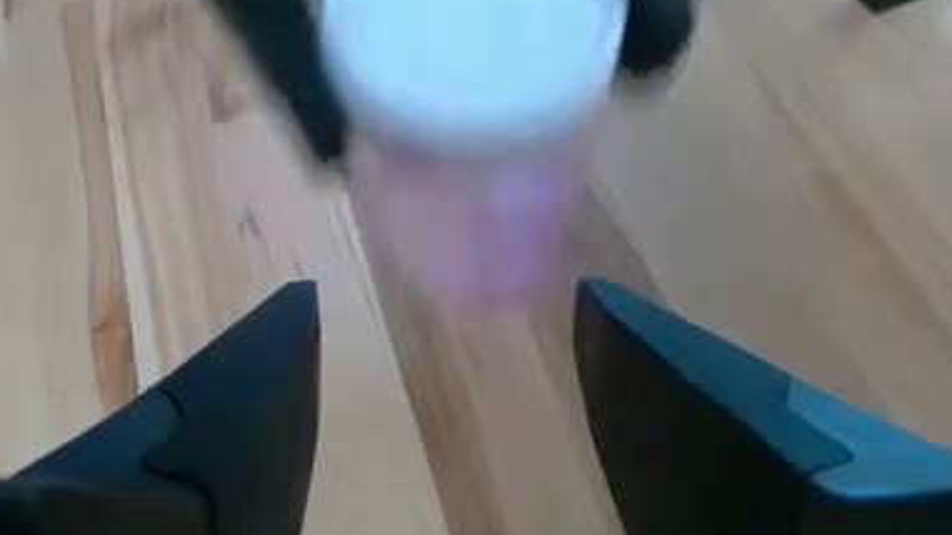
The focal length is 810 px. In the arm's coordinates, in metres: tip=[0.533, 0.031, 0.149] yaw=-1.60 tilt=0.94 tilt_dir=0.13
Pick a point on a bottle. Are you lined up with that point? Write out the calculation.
Bottle: pixel (473, 98)
Going straight down, the gripper lands at: (532, 512)
Error right in the image: about 0.007 m (as if seen from straight overhead; perspective puts the point's pixel left of the landing spot)
Error up in the image: about 0.012 m
Image right, in the arm's axes = (cos(yaw), sin(yaw)) = (cos(-1.60), sin(-1.60)) = (-0.029, -1.000)
Image up, in the arm's axes = (-sin(yaw), cos(yaw)) = (1.000, -0.029)
Move = error right * image right + error up * image up = 0.007 * (-0.029, -1.000) + 0.012 * (1.000, -0.029) = (0.012, -0.007) m
Goal = tip + move = (0.533, 0.031) + (0.012, -0.007) = (0.545, 0.024) m
Length of the move = sqrt(0.012^2 + (-0.007)^2) = 0.014 m
Lined up (within 0.02 m)? 0.014 < 0.02, so yes
